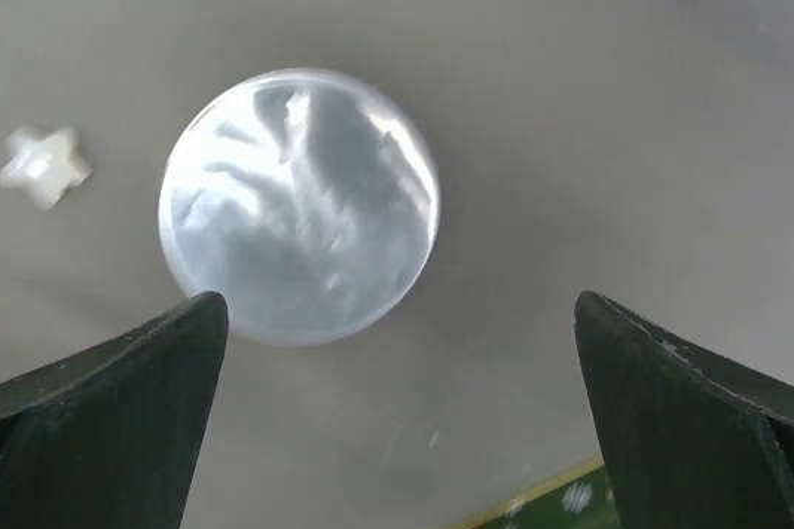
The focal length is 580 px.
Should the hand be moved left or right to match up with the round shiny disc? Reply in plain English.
To center on the round shiny disc, the arm must translate left.

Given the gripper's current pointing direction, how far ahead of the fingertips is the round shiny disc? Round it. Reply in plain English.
The axial distance from the jaws to the round shiny disc is 5 cm.

